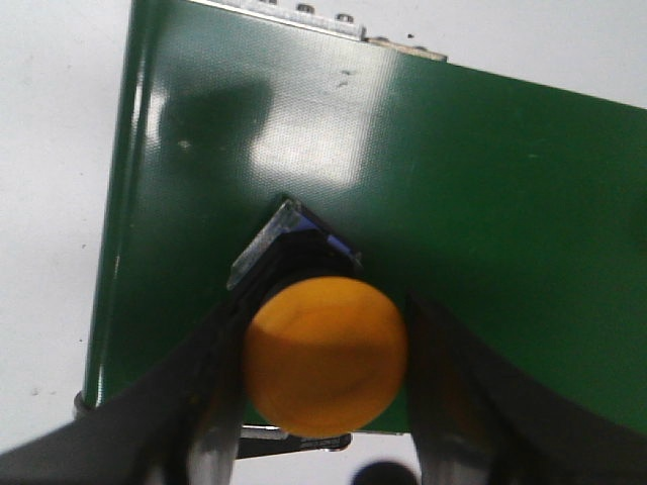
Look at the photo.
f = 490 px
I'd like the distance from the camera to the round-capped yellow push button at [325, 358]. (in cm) 11.1 centimetres.
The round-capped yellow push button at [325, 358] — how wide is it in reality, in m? 0.038 metres.
